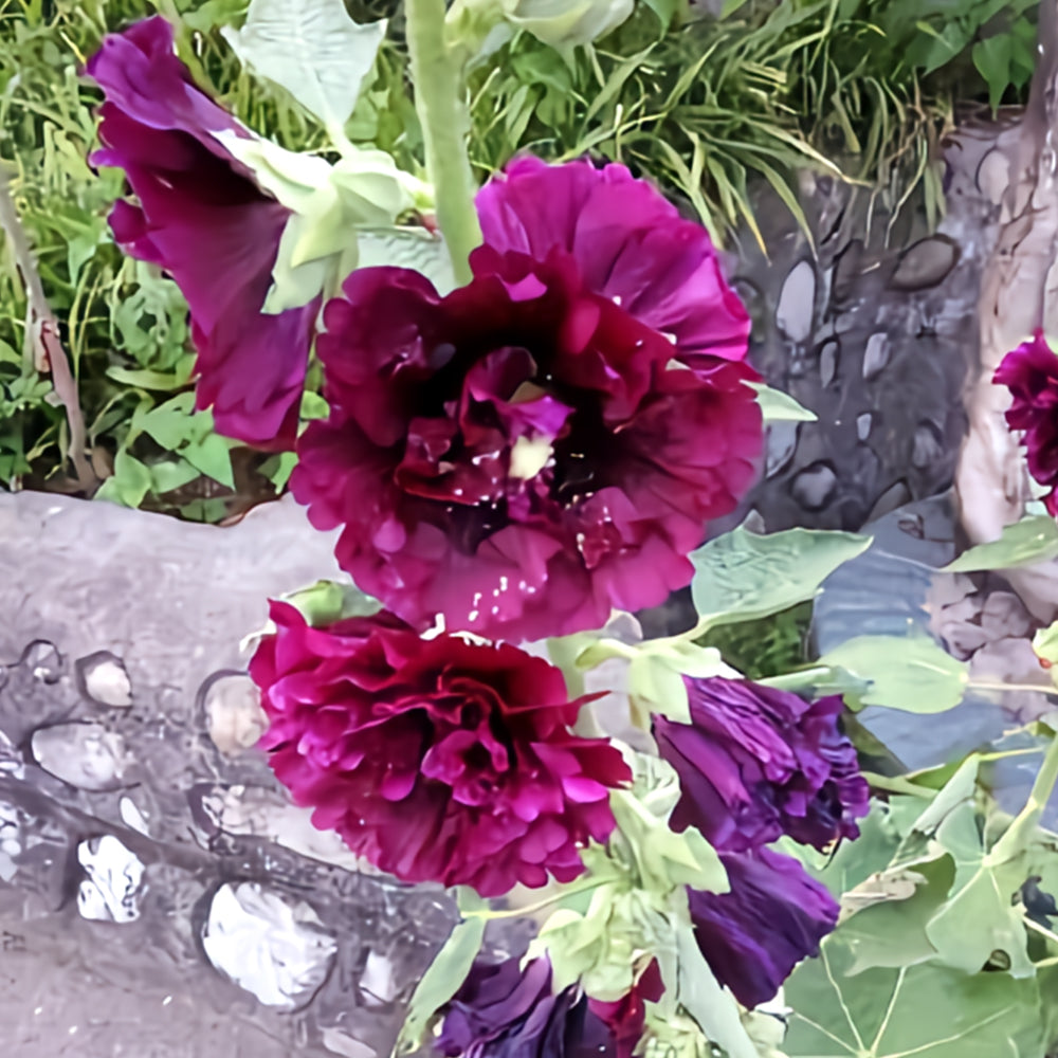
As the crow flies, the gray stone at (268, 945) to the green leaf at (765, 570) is 0.171 m.
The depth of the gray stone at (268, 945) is 0.419 m.
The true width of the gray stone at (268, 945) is 0.037 m.
